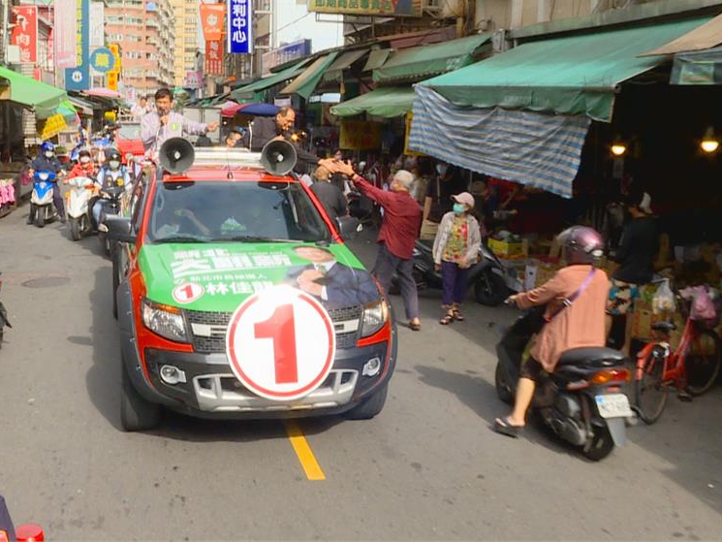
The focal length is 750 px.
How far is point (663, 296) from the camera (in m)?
7.441
